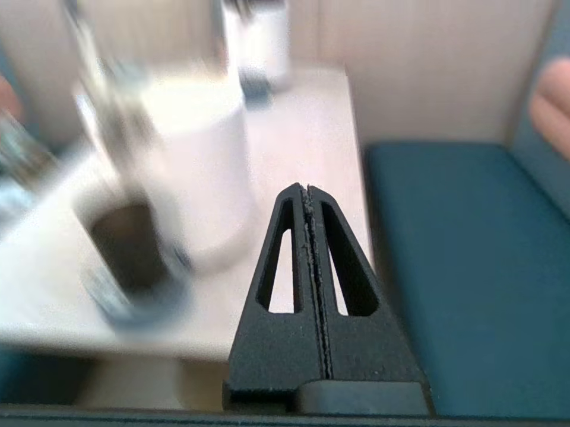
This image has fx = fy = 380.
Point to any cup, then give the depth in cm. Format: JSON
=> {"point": [127, 248], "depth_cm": 41.6}
